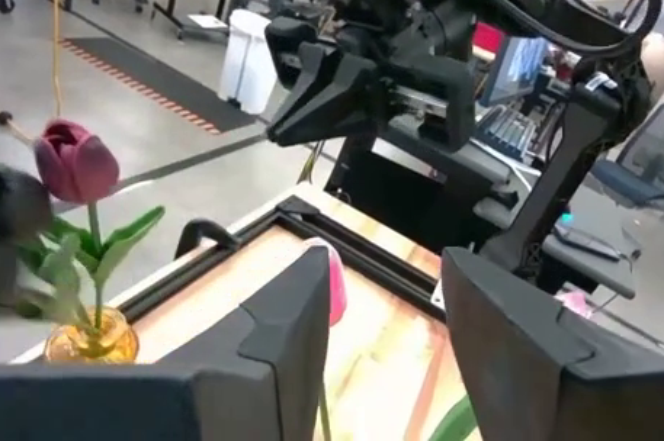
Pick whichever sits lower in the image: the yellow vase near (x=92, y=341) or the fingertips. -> The yellow vase near (x=92, y=341)
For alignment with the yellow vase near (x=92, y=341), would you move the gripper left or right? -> Left
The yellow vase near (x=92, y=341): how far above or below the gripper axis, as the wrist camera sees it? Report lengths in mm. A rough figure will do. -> 197 millimeters down
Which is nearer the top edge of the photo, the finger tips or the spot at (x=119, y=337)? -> The finger tips
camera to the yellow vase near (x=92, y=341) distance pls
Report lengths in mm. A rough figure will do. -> 384 millimeters
